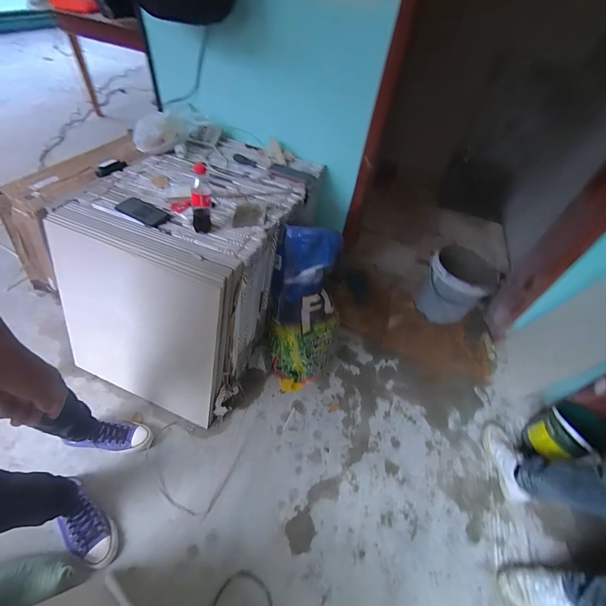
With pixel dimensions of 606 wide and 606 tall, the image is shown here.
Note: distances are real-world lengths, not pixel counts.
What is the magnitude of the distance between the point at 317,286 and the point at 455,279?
2.118 ft

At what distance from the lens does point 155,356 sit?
3.302 ft

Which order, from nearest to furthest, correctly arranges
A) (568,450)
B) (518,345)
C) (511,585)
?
(511,585)
(568,450)
(518,345)

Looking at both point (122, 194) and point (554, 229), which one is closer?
point (122, 194)

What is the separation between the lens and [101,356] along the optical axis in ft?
3.604

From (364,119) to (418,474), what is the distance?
138.6 cm

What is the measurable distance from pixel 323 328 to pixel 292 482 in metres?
0.519

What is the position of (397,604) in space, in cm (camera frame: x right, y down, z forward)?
(26.0, 83.4, 85.3)

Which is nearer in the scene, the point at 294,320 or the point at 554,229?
the point at 294,320

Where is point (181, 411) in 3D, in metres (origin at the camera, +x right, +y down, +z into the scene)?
(-0.431, 0.385, 1.098)

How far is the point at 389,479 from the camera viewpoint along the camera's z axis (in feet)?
3.443

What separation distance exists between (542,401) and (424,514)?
25.00 inches

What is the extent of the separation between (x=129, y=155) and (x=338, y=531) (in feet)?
4.831

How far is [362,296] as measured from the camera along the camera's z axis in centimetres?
159.7

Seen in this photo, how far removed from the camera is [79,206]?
37.23 inches

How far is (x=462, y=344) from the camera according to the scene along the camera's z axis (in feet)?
4.543

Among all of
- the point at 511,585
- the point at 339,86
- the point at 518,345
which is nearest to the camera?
the point at 511,585

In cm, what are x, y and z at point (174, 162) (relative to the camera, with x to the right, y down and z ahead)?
(-47.3, -51.8, 113.9)

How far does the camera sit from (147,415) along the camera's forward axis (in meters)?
1.083

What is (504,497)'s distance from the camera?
1045mm

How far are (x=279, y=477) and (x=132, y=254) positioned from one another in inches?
32.77

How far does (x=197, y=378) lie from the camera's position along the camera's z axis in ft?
3.237

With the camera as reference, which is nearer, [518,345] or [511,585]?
[511,585]
